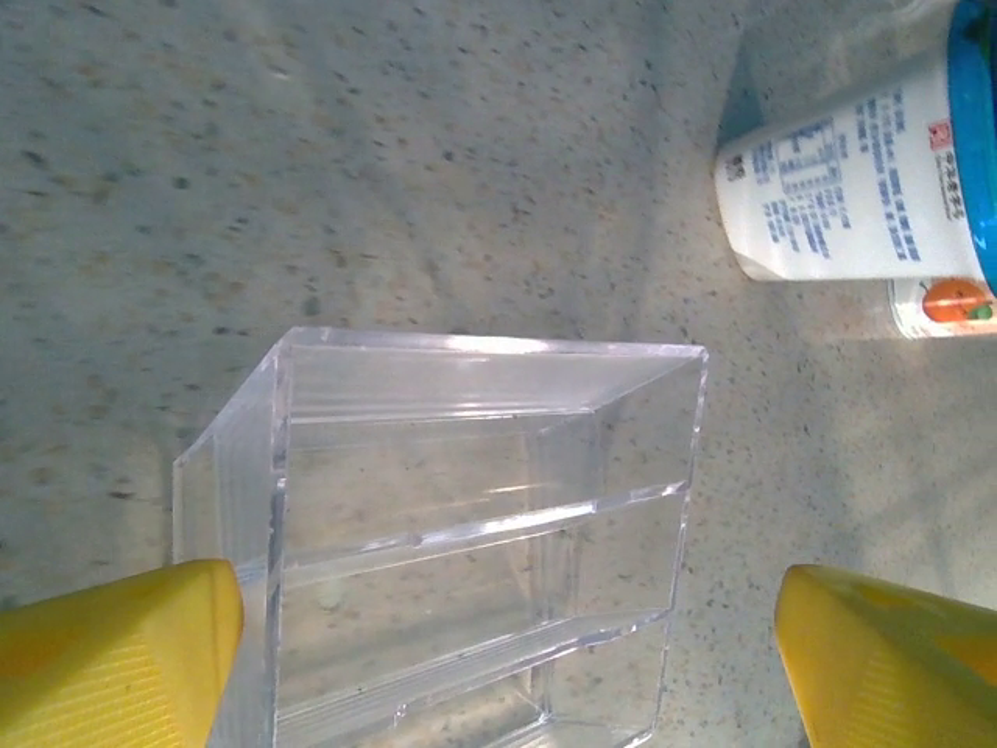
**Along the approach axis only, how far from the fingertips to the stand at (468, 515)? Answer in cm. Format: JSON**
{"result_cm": 7.2}

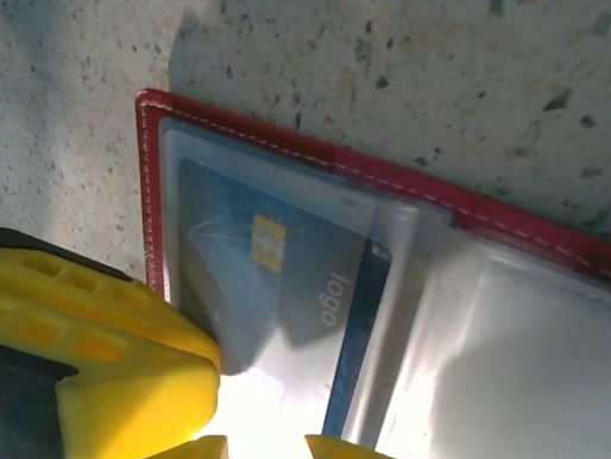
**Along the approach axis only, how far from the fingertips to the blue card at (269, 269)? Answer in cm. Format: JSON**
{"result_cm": 2.3}

